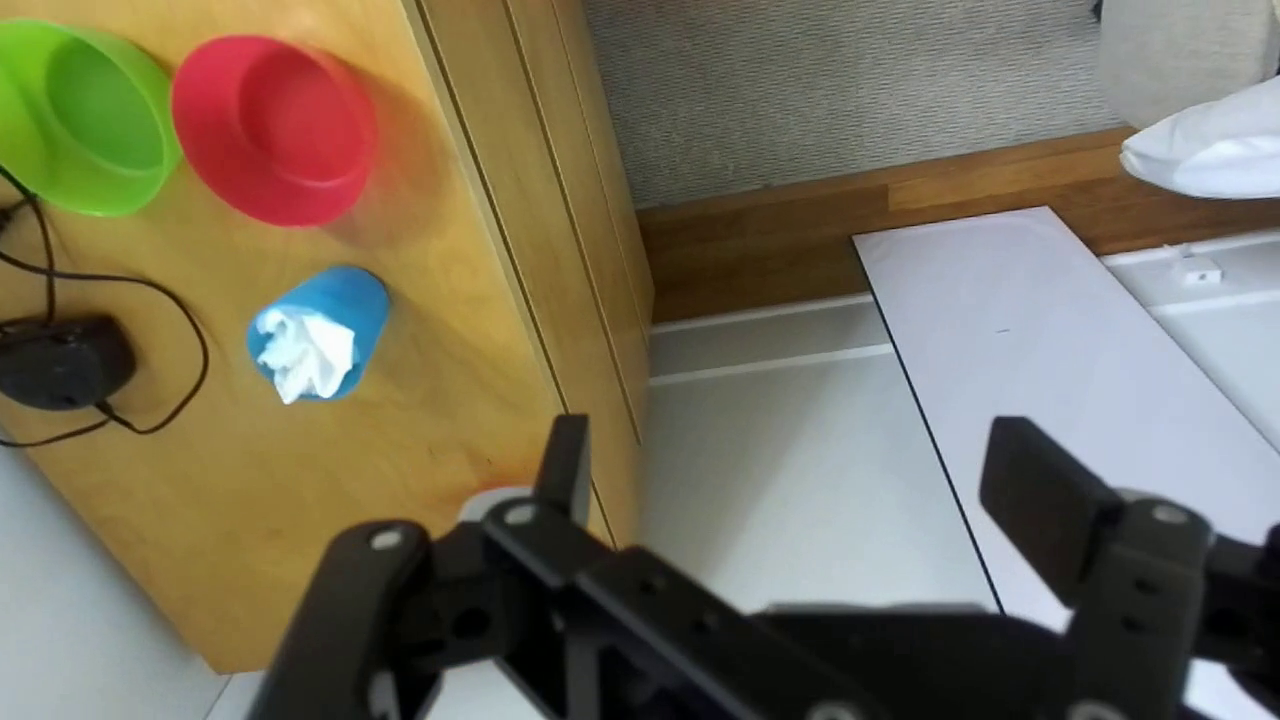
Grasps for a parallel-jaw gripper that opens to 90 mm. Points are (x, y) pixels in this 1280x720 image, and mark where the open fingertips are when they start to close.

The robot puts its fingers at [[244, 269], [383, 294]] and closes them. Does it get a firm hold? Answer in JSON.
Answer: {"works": false, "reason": "slips"}

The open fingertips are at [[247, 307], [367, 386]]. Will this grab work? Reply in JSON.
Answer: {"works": true}

